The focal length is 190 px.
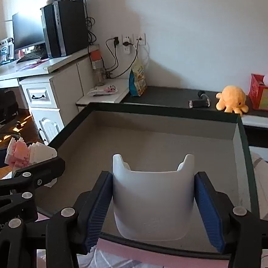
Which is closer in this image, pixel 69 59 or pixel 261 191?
pixel 261 191

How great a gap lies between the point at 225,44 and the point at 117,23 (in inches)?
29.03

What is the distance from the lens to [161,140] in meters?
0.331

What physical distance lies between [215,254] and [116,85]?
1.250 meters

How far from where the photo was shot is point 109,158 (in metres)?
0.306

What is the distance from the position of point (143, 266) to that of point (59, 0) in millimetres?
1293

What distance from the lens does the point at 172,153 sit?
29.9cm

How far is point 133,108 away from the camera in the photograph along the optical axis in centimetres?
34.0

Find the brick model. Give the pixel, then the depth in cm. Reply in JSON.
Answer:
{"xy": [24, 153], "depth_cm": 15.7}

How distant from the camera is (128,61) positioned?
127.2 centimetres

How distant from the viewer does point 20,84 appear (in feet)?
3.367

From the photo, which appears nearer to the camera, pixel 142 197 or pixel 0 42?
pixel 142 197

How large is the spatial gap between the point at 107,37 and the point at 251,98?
1.080m

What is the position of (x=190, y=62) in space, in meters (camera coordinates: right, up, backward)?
(0.367, 0.473, -1.142)

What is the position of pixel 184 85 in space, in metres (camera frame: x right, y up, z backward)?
(0.346, 0.336, -1.251)

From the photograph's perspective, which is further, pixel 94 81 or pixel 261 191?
pixel 94 81

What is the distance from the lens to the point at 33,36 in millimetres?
1249

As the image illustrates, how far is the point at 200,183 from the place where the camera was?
9.3 cm
